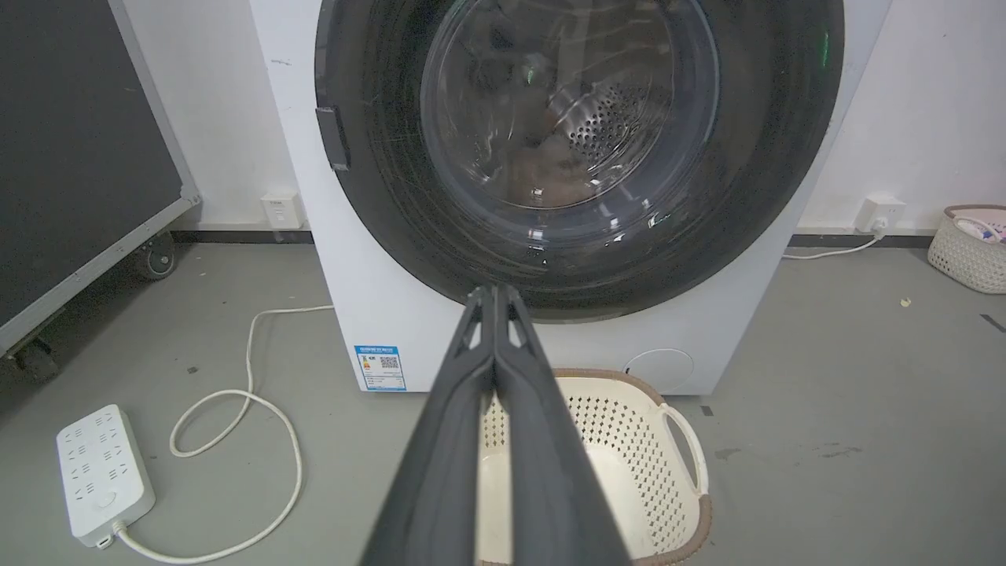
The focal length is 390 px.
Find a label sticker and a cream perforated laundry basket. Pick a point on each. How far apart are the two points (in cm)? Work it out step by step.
Label sticker: pixel (379, 358), depth ≈ 61.9 cm
Cream perforated laundry basket: pixel (623, 415), depth ≈ 56.3 cm
Difference across the image ≈ 38.3 cm
Depth difference = 61.9 - 56.3 = 5.6 cm
Total distance = sqrt(difference across the image^2 + depth difference^2) = sqrt(38.3^2 + 5.6^2) = 38.7 cm
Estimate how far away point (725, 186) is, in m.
0.402
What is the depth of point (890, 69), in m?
0.838
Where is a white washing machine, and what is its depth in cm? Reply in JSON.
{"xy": [567, 148], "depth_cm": 46.3}
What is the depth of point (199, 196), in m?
1.072
